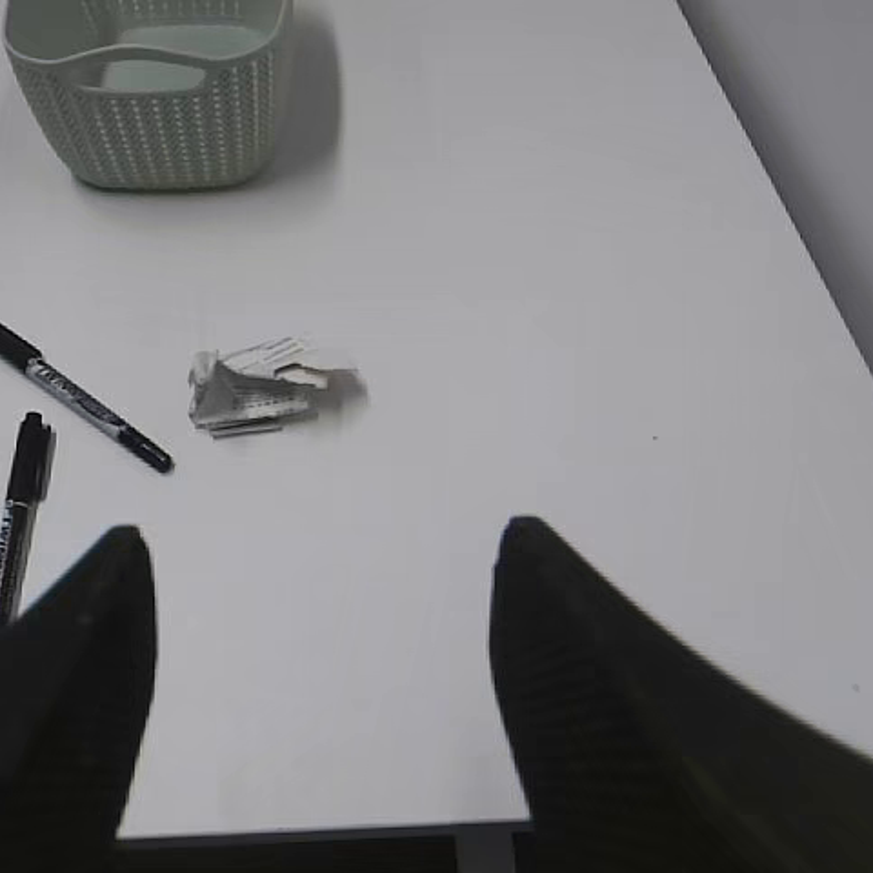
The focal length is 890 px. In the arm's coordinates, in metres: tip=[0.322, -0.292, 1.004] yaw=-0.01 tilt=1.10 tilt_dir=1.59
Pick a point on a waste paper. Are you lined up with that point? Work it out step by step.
Waste paper: pixel (266, 388)
Spot straight below the gripper: below the image
Offset right in the image: about -0.033 m
Offset up in the image: about 0.208 m
Image right, in the arm's axes = (cos(yaw), sin(yaw)) = (cos(-0.01), sin(-0.01)) = (1.000, -0.010)
Image up, in the arm's axes = (-sin(yaw), cos(yaw)) = (0.010, 1.000)
Move = offset right * image right + offset up * image up = -0.033 * (1.000, -0.010) + 0.208 * (0.010, 1.000) = (-0.031, 0.208) m
Target = tip + move = (0.322, -0.292) + (-0.031, 0.208) = (0.291, -0.084) m
Distance to move = sqrt((-0.031)^2 + 0.208^2) = 0.210 m
Lined up (within 0.02 m)? 0.210 >= 0.02, so no
